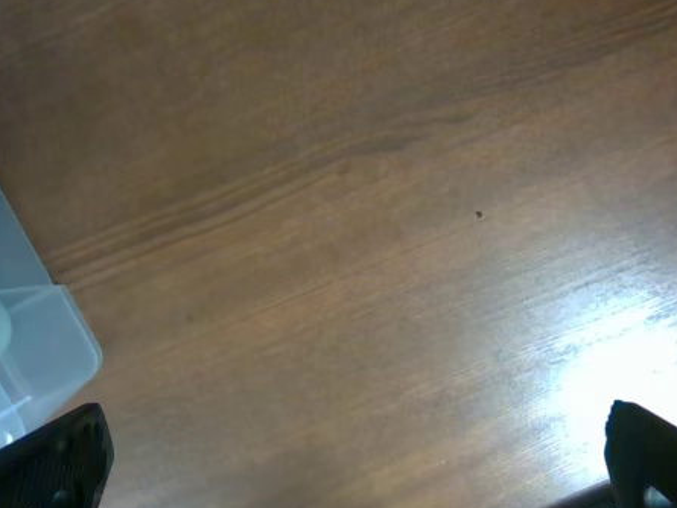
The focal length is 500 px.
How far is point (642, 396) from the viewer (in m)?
0.38

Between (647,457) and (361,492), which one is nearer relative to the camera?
(647,457)

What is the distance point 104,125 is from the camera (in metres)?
0.37

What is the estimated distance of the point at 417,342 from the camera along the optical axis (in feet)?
1.24

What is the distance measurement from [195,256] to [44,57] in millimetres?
183

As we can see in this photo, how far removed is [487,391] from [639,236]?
16.5 cm

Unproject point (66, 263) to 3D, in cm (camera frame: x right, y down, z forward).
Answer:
(-20.7, 0.8, 37.7)

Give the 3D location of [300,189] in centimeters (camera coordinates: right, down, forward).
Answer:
(-2.8, -4.8, 36.9)

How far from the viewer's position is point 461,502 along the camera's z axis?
0.39 m

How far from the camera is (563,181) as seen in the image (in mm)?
365

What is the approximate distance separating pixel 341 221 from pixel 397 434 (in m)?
0.17

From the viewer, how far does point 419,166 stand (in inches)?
14.43

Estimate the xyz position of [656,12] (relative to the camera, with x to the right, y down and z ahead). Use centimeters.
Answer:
(23.4, -17.7, 35.4)

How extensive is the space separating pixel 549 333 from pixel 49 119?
0.41 meters

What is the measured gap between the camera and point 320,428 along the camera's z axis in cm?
38.6

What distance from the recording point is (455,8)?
1.168 feet

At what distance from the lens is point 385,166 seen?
367mm

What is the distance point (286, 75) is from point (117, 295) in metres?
0.21

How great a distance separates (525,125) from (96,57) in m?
0.32

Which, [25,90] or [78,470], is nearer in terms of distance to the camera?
[78,470]

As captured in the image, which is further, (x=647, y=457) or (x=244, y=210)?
(x=244, y=210)
